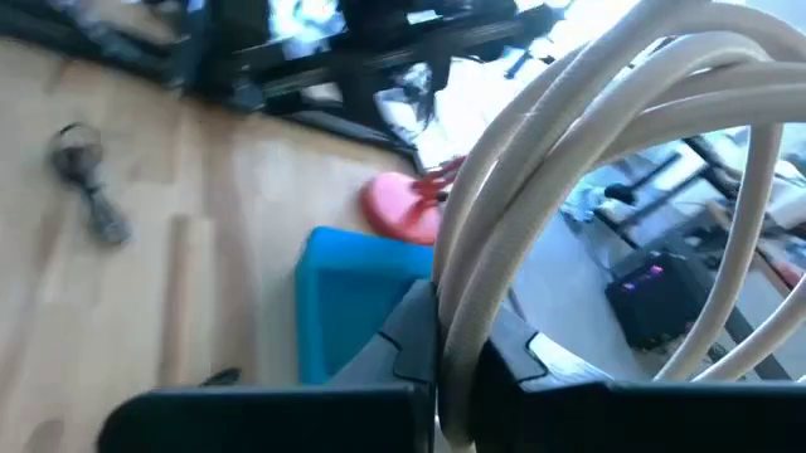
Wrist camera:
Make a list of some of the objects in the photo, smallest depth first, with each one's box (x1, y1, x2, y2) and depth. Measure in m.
small black object: [200, 367, 242, 386], 0.383 m
small black object: [49, 123, 131, 245], 0.434 m
blue plastic bin: [295, 226, 433, 384], 0.533 m
red round object: [360, 172, 441, 245], 0.643 m
small black object: [604, 184, 637, 205], 3.525 m

